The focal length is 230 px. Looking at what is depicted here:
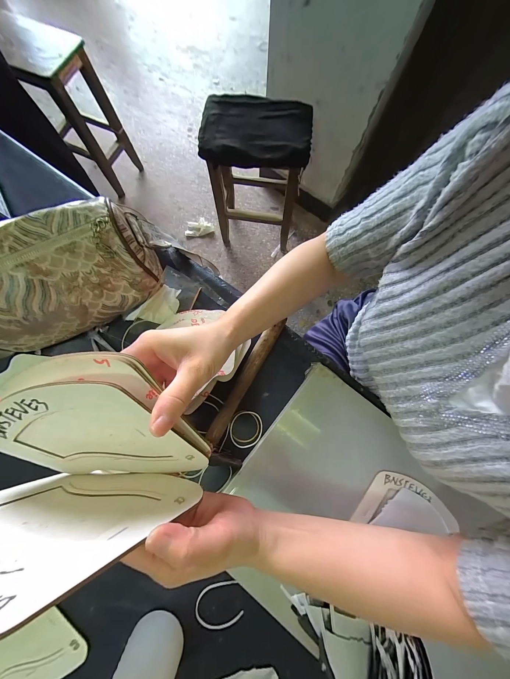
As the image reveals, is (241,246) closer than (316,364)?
No

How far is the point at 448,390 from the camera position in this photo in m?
0.19

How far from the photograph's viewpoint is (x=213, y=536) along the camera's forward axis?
0.540 feet

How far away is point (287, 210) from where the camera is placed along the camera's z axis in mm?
1008

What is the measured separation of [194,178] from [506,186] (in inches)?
60.13

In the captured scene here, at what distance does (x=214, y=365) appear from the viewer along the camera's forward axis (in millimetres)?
198

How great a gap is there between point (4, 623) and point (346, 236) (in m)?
0.37

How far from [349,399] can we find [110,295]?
0.36m

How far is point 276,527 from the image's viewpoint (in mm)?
218

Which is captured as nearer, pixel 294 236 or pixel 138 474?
pixel 138 474

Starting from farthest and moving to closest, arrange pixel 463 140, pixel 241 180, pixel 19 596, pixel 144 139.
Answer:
pixel 144 139, pixel 241 180, pixel 463 140, pixel 19 596

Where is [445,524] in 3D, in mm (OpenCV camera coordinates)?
(241, 235, 289)

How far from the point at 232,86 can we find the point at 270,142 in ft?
5.07

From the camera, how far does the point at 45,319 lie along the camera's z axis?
0.899 ft

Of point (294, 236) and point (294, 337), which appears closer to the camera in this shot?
point (294, 337)

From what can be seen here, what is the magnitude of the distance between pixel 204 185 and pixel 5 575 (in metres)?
1.57

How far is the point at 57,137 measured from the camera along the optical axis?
2.792 ft

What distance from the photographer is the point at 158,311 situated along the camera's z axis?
35.7 cm

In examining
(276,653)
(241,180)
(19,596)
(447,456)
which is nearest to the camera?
(19,596)

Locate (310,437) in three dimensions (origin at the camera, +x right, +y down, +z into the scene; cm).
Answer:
(8.0, 14.1, 32.9)

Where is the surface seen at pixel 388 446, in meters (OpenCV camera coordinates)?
(0.185, 0.148, 0.317)

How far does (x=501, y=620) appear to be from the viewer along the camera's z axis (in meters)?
0.17
